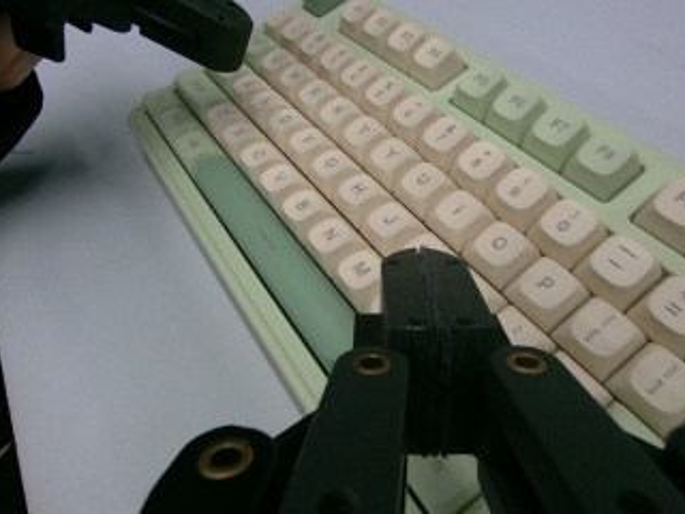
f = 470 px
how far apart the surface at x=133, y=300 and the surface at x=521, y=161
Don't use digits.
Seventeen centimetres

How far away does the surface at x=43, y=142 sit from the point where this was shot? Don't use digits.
Thirty centimetres

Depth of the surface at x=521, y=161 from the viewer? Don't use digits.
Sixteen centimetres

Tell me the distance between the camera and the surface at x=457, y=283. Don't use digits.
Eight centimetres

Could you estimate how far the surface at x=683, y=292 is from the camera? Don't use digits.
Twelve centimetres

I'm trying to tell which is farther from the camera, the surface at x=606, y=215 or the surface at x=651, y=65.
The surface at x=651, y=65

